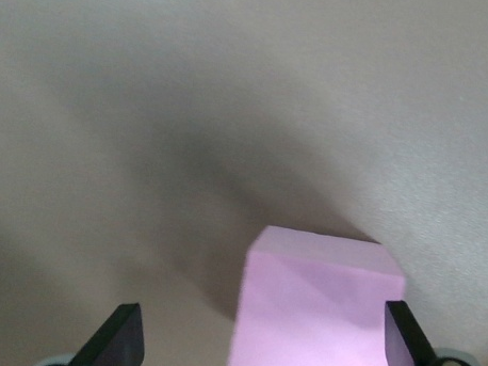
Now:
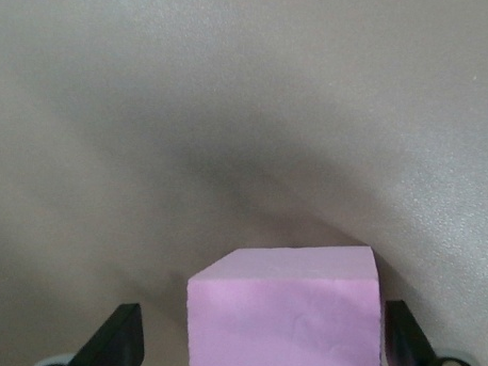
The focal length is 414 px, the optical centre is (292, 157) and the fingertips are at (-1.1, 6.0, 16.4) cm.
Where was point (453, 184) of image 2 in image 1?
[434, 186]
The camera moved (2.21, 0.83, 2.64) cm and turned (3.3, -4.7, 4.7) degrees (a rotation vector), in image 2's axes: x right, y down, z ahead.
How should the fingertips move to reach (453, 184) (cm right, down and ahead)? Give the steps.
Match in image 1: (434, 186)
Lens distortion: small
Corrected for the turn = (434, 186) rotated by (-3.3, 4.7, -4.7) degrees = (477, 198)
Disparity in x = 477 - 453 = 24 px
Pixels from centre = 477 - 292 = 185 px
Depth = (focal length × move right - pixels from centre × move ahead) / disparity = (414 × 2.21 - 185 × 2.64) / 24 = (914.94 - 488.4) / 24 = 426.54 / 24 = 17.8 cm
Right of the camera = (x - centre x) × depth / focal length = (453 - 292) × 17.8 / 414 = 6.9 cm
Down from the camera = (y - centre y) × depth / focal length = (184 - 157) × 17.8 / 414 = 1.2 cm
From the fingertips = (right, down, depth) - fingertips = (6.9, 1.2, 17.8) - (-1.1, 6.0, 16.4) = (8.0, -4.8, 1.4) cm
Would the fingertips close on that exact spot? no
